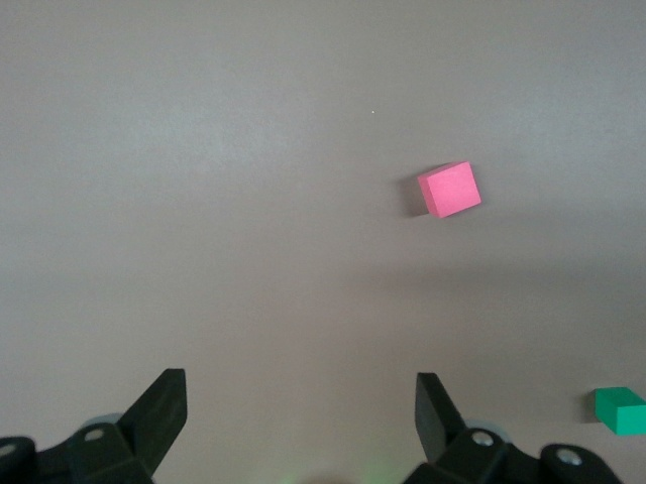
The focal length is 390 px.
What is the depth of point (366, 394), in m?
0.646
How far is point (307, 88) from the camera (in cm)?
55.7
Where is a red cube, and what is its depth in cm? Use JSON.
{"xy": [449, 190], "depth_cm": 52.1}
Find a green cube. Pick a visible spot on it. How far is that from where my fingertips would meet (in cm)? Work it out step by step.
Where the fingertips would meet: at (301, 394), depth ~ 16.4 cm
Green cube: at (622, 411), depth ~ 59.1 cm
Ahead = object depth - fingertip depth = 59.1 - 16.4 = 42.7 cm
Right of the fingertips ~ 46.1 cm
Down from the fingertips ~ 19.0 cm
Straight-line distance = sqrt(ahead**2 + right**2 + down**2) = sqrt(42.7**2 + 46.1**2 + 19.0**2) = 65.6 cm
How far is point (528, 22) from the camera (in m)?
0.534
